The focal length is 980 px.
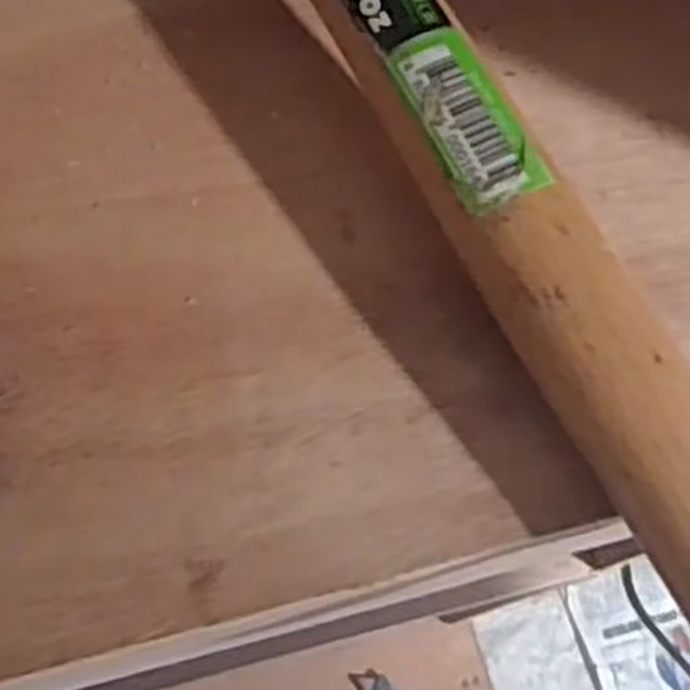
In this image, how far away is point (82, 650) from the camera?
0.185 metres

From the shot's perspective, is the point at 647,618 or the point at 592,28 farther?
the point at 647,618

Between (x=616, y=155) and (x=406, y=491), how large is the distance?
9.6 centimetres

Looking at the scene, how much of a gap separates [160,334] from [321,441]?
0.135ft

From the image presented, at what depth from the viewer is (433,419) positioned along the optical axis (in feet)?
0.681

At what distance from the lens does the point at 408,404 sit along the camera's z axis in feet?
0.683

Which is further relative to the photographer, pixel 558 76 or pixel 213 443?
pixel 558 76

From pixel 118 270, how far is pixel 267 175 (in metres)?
0.041

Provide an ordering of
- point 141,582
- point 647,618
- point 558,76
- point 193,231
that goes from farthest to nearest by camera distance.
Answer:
point 647,618, point 558,76, point 193,231, point 141,582

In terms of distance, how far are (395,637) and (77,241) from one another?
730 mm

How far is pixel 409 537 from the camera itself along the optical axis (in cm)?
19.9

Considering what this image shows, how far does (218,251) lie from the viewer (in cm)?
21.6

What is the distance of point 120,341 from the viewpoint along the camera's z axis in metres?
0.206

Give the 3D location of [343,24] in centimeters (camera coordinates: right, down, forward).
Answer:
(0.0, -6.9, 20.9)

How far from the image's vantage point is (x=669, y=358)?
0.635 feet

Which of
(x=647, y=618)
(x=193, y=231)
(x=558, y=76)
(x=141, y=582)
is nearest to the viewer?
(x=141, y=582)

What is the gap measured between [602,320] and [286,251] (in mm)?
68

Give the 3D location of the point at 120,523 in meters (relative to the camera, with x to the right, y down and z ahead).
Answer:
(-0.045, 0.035, 0.194)

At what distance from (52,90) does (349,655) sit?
71.8cm

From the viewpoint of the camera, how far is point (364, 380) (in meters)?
0.208

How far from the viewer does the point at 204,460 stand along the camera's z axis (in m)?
0.198

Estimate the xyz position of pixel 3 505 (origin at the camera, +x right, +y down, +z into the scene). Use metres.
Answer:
(-0.068, 0.032, 0.192)
